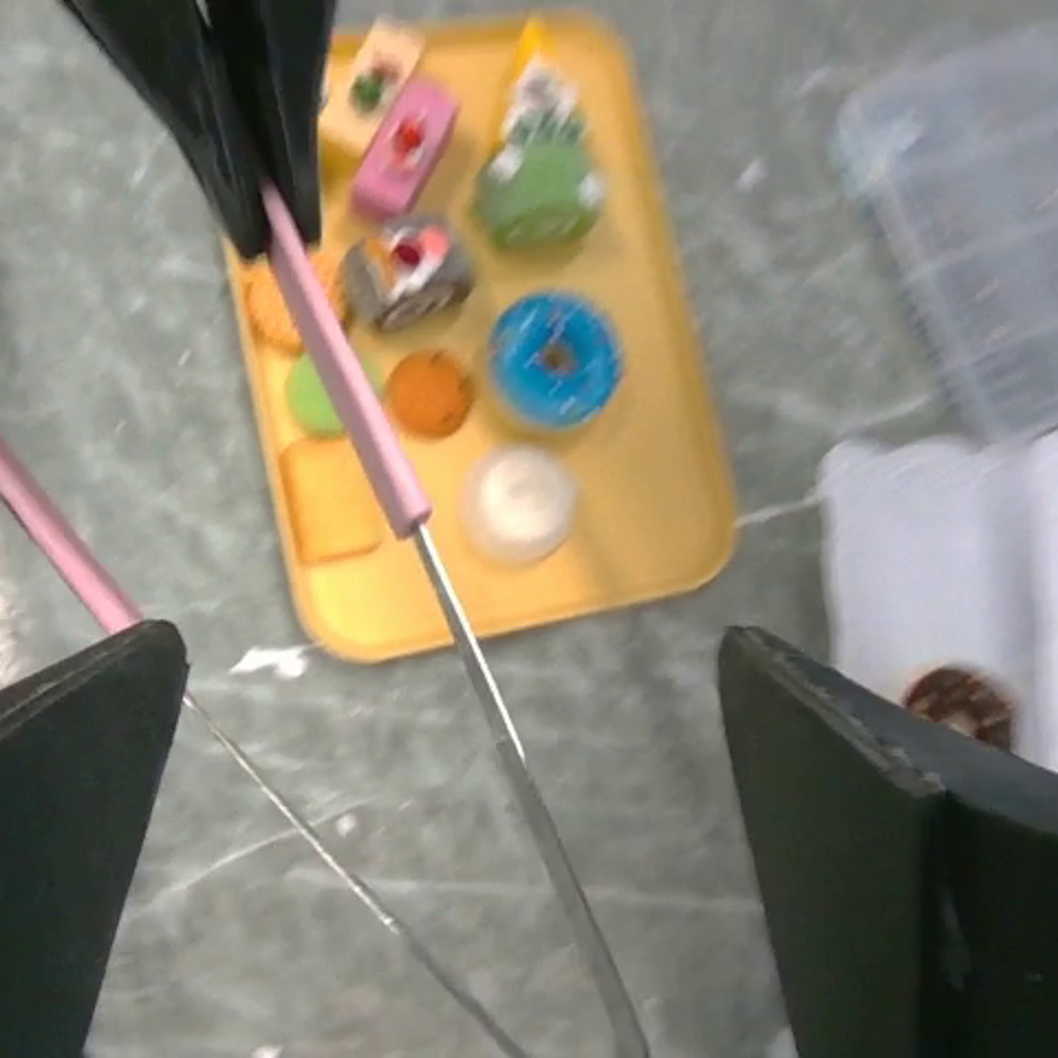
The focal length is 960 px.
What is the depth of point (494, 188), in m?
0.46
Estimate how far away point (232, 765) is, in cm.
44.2
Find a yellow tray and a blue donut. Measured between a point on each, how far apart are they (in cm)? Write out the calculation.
Yellow tray: pixel (646, 549), depth ≈ 48.5 cm
Blue donut: pixel (556, 364), depth ≈ 46.4 cm
Offset across the image ≈ 10.2 cm
Depth offset = 48.5 - 46.4 = 2.1 cm
Straight-line distance = sqrt(offset across the image^2 + depth offset^2) = sqrt(10.2^2 + 2.1^2) = 10.4 cm
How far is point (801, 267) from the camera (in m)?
0.52
